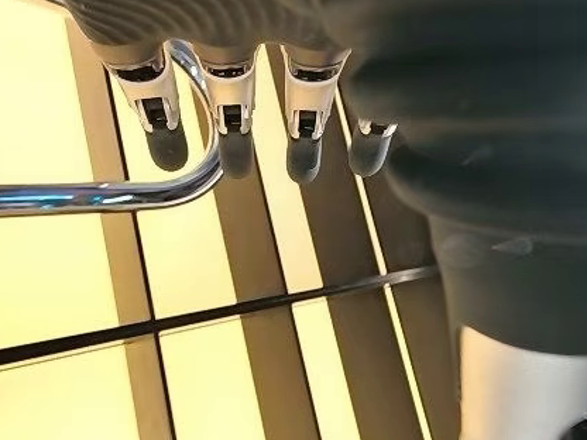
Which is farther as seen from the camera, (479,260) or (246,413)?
(246,413)

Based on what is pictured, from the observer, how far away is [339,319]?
2.515ft

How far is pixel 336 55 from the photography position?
0.14 m

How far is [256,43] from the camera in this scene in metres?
0.09

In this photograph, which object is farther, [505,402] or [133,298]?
[133,298]

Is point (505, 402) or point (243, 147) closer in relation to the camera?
point (505, 402)

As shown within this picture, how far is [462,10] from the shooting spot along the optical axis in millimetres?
53

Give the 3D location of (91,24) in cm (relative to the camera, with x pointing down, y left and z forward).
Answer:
(-3.9, 4.0, 9.0)

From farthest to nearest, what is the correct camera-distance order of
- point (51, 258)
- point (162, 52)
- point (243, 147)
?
1. point (51, 258)
2. point (243, 147)
3. point (162, 52)

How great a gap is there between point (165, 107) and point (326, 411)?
2.131 ft

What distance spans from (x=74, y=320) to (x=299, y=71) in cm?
49.6

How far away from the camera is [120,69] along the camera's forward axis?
0.381 ft

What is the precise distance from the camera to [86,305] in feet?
1.78

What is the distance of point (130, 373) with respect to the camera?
0.53 m

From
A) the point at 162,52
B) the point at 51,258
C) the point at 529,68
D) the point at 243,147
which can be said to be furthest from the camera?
the point at 51,258

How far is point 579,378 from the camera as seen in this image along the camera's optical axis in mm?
65

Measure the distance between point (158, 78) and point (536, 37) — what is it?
0.339 feet

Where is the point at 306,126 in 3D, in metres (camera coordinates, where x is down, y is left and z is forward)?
(-0.036, -0.005, 0.179)

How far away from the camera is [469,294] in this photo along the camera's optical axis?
2.70 inches

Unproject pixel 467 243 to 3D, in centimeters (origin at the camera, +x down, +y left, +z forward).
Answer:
(0.4, -2.5, 6.5)

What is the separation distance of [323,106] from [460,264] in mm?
115

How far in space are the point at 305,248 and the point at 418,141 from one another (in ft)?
2.34

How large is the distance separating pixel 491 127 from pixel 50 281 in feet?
1.89
